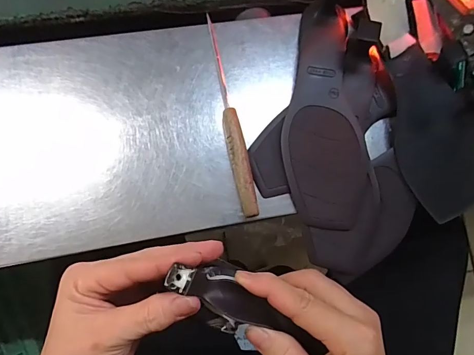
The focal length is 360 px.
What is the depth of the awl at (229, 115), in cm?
33.2
